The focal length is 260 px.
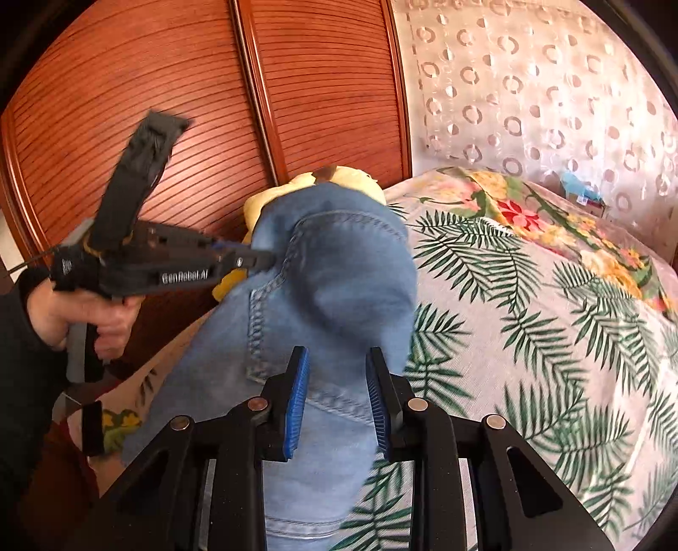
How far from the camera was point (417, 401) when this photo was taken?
8.1cm

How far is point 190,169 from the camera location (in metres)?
0.53

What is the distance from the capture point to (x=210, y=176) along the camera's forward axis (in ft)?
1.89

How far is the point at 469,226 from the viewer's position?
1.104 ft

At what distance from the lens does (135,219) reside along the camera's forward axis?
0.13 metres

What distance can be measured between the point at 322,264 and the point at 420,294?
0.11 m

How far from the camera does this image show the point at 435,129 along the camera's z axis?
5.353ft

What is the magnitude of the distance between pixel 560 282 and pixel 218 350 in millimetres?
356

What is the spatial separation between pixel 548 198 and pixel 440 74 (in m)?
1.22

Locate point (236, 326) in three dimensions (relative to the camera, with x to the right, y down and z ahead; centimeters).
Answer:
(-7.5, 2.7, 18.7)

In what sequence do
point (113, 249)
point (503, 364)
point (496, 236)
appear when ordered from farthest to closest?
point (496, 236) → point (503, 364) → point (113, 249)

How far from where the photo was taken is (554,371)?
0.16 meters

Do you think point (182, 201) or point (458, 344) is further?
point (182, 201)

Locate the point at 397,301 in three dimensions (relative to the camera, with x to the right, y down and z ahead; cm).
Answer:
(4.7, 0.8, 20.2)

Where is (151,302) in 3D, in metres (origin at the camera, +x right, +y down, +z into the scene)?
(-0.488, 0.031, 0.573)

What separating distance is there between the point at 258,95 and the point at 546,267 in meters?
0.72

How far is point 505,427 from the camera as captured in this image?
64 millimetres

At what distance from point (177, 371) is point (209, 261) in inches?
3.18

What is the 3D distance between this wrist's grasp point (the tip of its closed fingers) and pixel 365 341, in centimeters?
5.5

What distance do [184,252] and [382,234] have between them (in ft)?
0.51

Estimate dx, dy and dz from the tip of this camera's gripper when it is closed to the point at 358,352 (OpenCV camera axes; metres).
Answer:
(0.014, 0.006, 0.049)

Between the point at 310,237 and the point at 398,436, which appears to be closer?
the point at 398,436

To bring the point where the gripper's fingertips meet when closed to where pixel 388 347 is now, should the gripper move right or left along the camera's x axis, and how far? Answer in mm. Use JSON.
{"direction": "right", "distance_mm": 35}

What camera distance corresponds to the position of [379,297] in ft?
0.66

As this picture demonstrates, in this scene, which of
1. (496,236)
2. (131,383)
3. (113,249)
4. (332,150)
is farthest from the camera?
(332,150)

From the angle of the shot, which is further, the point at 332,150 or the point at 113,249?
the point at 332,150

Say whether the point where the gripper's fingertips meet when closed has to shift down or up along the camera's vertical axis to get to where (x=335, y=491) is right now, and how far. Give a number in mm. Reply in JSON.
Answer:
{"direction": "down", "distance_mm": 78}
